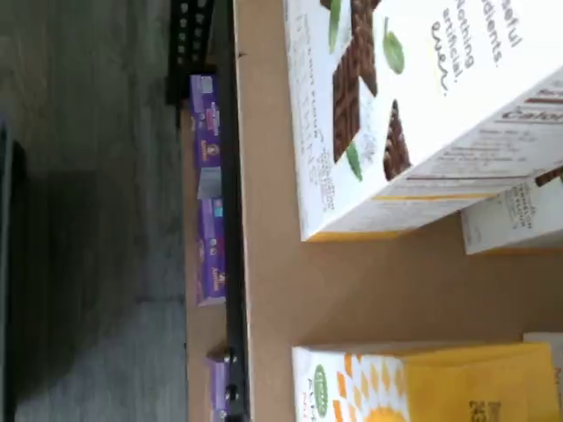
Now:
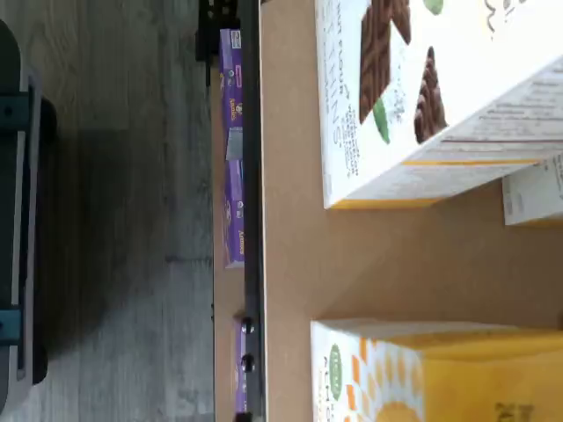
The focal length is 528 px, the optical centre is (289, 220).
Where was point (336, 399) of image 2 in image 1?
[322, 416]
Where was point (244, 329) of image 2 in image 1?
[227, 359]
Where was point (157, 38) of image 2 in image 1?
[127, 82]
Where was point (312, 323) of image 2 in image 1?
[294, 349]
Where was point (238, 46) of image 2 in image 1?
[209, 91]
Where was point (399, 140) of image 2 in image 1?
[370, 178]
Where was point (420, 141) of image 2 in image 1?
[388, 179]
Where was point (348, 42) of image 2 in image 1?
[321, 93]
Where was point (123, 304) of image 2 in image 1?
[93, 347]
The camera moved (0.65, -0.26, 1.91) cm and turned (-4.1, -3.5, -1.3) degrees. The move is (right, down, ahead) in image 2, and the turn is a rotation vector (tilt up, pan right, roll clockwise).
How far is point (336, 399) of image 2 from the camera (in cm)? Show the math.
Same point in image 1: (322, 416)
Lens distortion: small
With the camera's turn undone = (322, 416) rotated by (4.1, 3.5, 1.3) degrees = (349, 376)
Parallax in y = 376 - 399 = -23 px
Pixels from centre = 376 - 220 = 156 px
Depth = (focal length · move down - pixels from centre · move ahead) / parallax = (528 · (-0.26) - 156 · 1.91) / (-23) = (-137.28 - 297.96) / (-23) = -435.24 / (-23) = 18.9 cm
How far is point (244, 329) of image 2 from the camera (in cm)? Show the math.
Same point in image 1: (227, 359)
Lens distortion: small
With the camera's turn undone = (227, 359) rotated by (4.1, 3.5, 1.3) degrees = (258, 318)
Parallax in x = 258 - 244 = 14 px
Pixels from centre = 258 - 289 = -31 px
Depth = (focal length · move right - pixels from centre · move ahead) / parallax = (528 · 0.65 - (-31) · 1.91) / 14 = (343.2 - (-59.21)) / 14 = 402.41 / 14 = 28.7 cm
